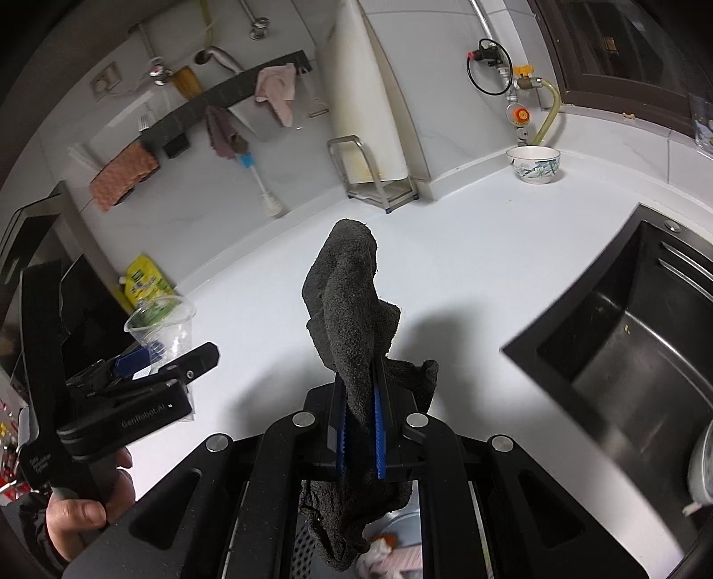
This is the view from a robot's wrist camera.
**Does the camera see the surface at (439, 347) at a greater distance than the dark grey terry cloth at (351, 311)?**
Yes.

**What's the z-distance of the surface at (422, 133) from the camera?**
428 mm.

